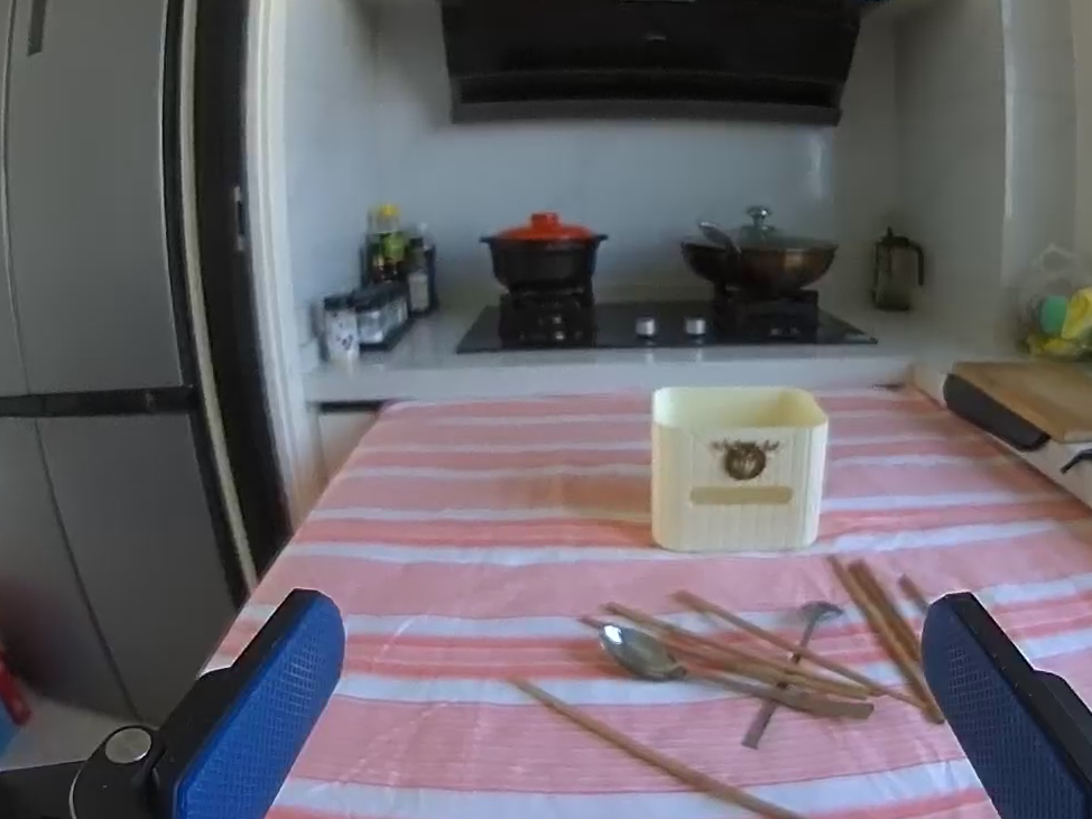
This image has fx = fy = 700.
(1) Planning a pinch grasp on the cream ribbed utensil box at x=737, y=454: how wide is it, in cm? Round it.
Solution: 16 cm
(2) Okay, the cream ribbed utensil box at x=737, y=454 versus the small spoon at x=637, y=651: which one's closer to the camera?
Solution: the small spoon
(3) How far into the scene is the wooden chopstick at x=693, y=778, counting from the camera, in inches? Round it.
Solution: 15 in
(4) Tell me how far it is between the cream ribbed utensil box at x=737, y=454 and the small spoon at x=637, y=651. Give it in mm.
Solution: 209 mm
